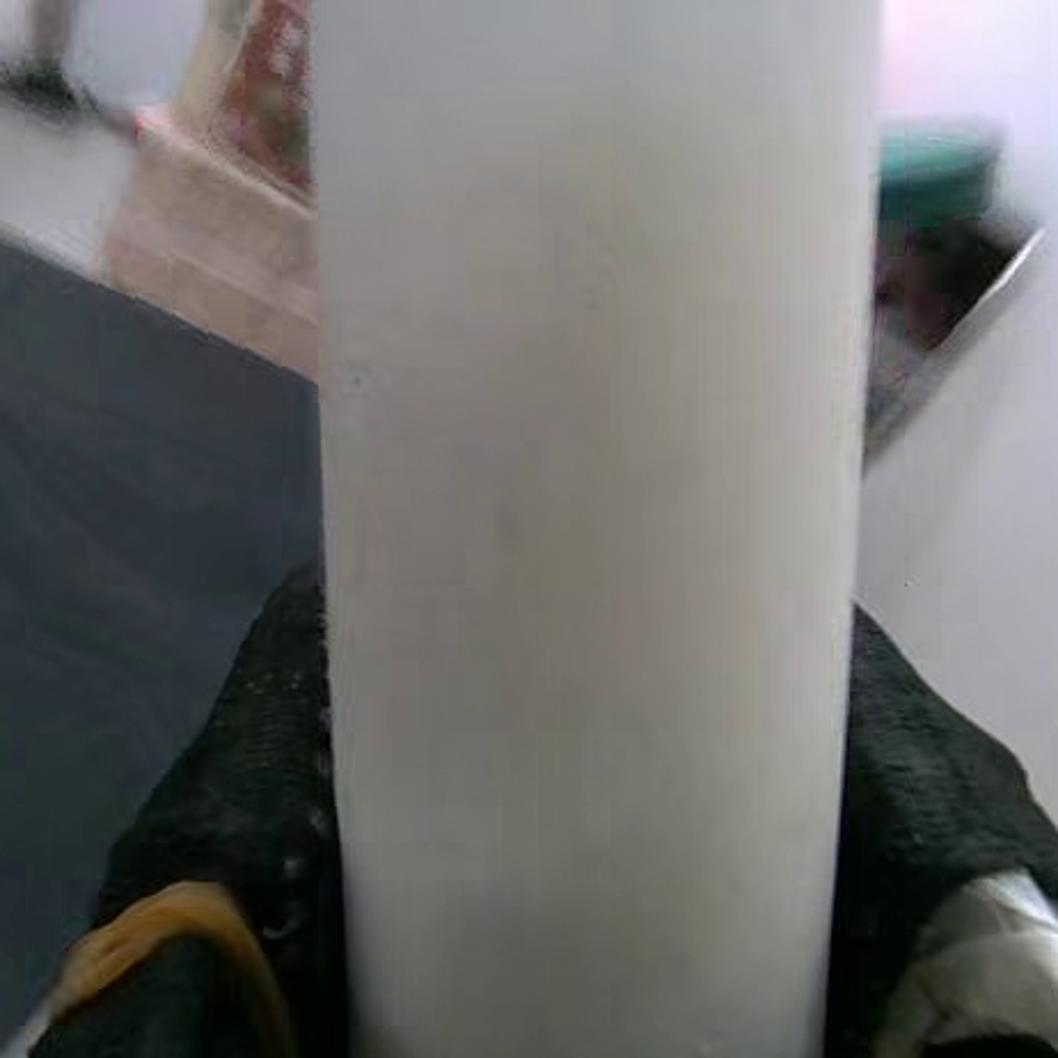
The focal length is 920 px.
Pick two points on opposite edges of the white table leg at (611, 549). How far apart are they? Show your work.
Real span ≈ 3.3 cm
Edge pixels: (326, 549), (855, 549)
Span in the image = 855 − 326 = 529 px
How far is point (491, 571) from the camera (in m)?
0.05
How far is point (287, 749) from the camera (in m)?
0.06
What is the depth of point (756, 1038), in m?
0.06
